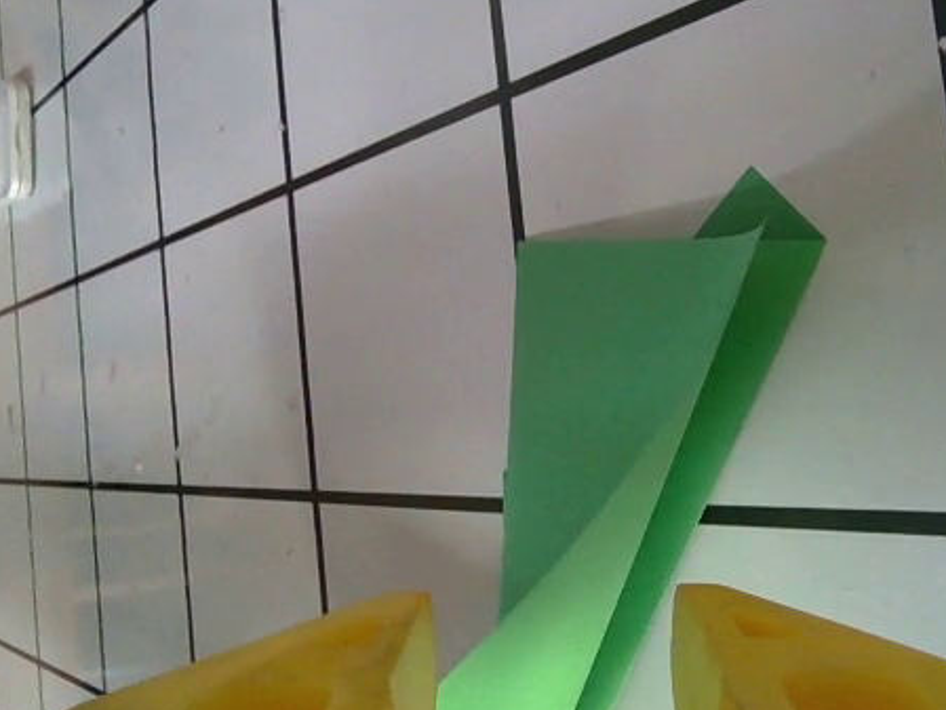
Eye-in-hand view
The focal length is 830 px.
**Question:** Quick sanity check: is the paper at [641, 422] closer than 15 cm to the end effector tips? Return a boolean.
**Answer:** true

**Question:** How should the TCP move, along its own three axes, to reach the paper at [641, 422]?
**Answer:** right by 2.1 cm; down by 2.5 cm; forward by 8.1 cm

